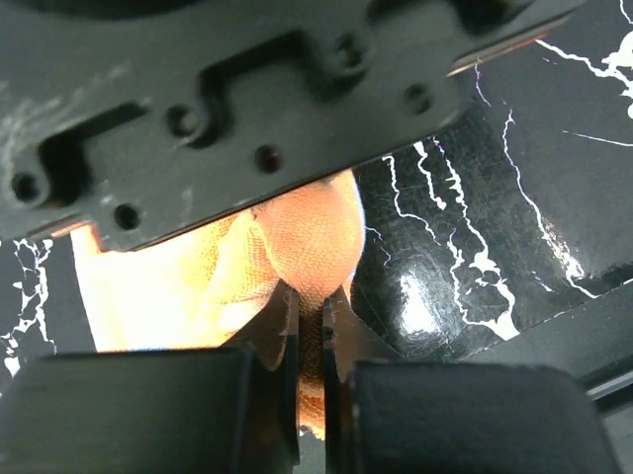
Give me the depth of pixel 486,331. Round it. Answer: 17 centimetres
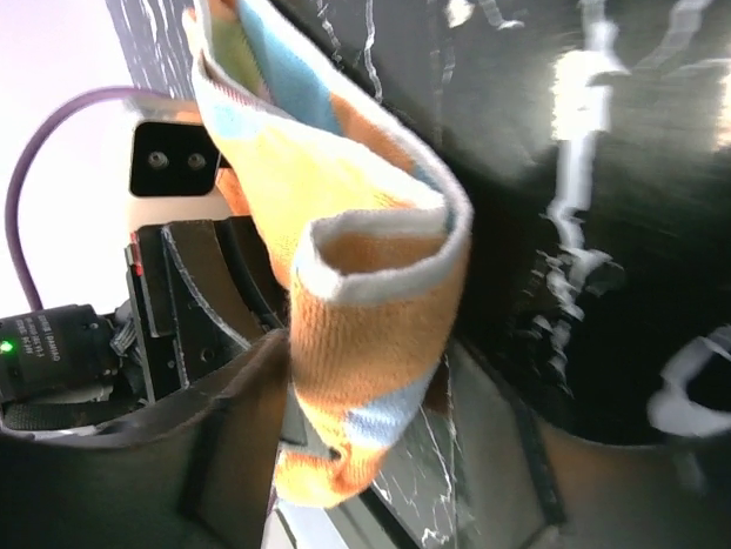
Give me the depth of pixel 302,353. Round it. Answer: 12 centimetres
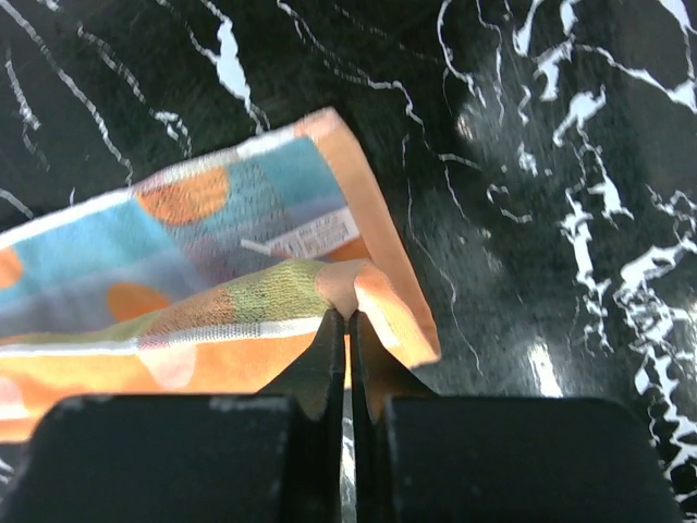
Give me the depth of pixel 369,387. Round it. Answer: 8 centimetres
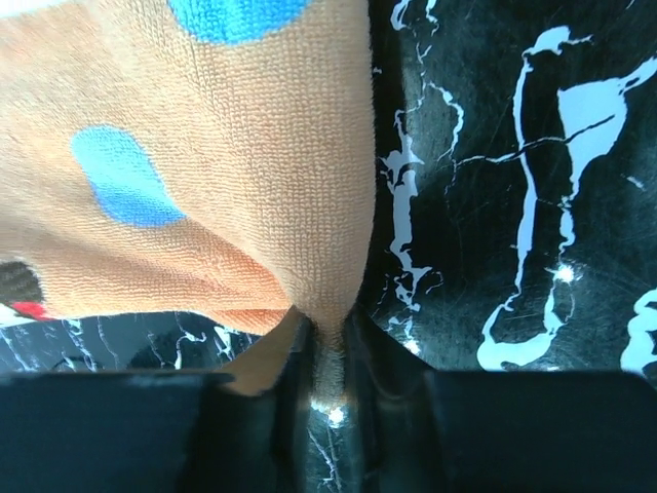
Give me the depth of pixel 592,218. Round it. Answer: 10 centimetres
